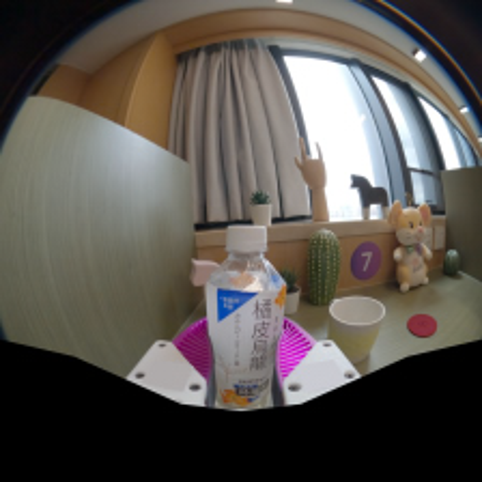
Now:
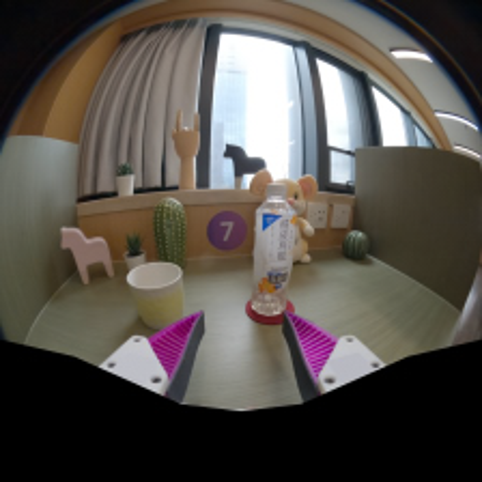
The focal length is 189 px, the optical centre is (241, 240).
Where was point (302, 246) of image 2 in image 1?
[424, 269]
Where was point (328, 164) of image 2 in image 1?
[410, 185]
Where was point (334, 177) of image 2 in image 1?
[417, 198]
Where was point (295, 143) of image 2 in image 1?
[379, 165]
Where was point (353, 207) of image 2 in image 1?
[446, 228]
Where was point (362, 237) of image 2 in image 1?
[456, 255]
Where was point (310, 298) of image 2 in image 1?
[439, 311]
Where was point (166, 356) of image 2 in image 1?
on the gripper
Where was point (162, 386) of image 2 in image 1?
on the gripper
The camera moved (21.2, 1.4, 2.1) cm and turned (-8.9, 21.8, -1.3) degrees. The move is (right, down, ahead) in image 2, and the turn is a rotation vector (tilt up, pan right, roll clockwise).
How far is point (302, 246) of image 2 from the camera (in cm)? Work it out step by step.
Same point in image 1: (424, 269)
Lens distortion: too large to triangulate
Estimated depth ~ 50.3 cm
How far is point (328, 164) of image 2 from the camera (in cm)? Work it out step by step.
Same point in image 1: (410, 185)
Lens distortion: too large to triangulate
Estimated depth ~ 111.0 cm
